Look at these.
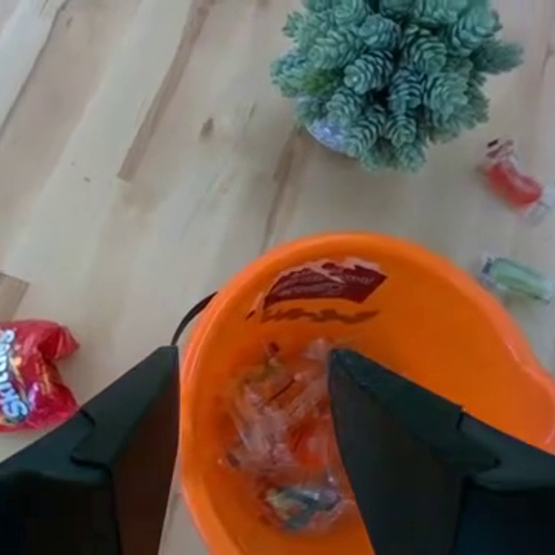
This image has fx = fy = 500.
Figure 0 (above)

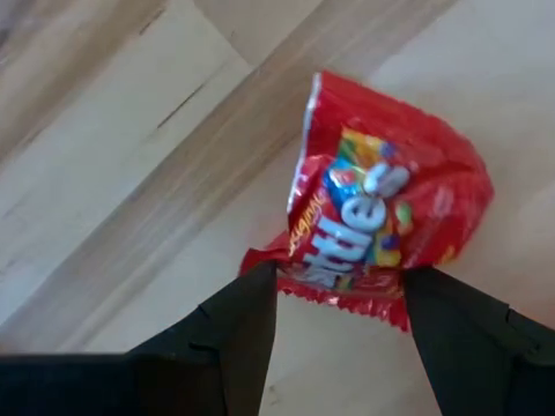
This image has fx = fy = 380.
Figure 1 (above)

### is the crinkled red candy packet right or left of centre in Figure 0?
left

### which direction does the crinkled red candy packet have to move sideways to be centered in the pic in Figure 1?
left

